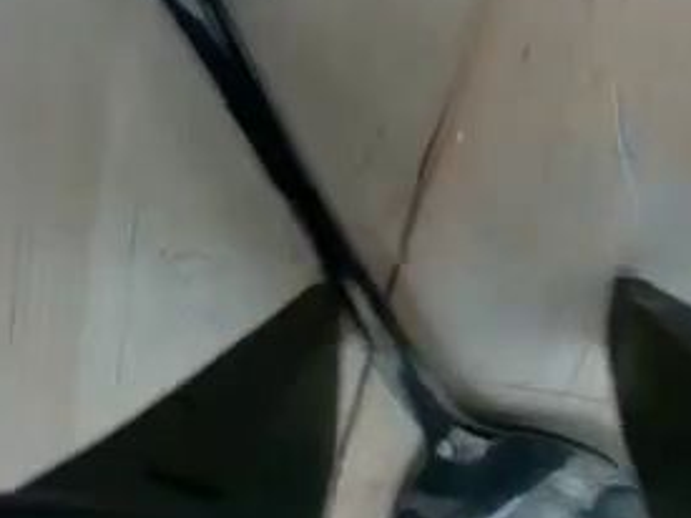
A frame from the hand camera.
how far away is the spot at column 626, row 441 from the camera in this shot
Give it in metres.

about 0.100 m

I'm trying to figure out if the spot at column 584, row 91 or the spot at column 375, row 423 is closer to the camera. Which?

the spot at column 584, row 91

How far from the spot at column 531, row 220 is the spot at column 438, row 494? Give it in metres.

about 0.043 m

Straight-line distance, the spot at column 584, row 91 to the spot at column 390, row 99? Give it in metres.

about 0.022 m

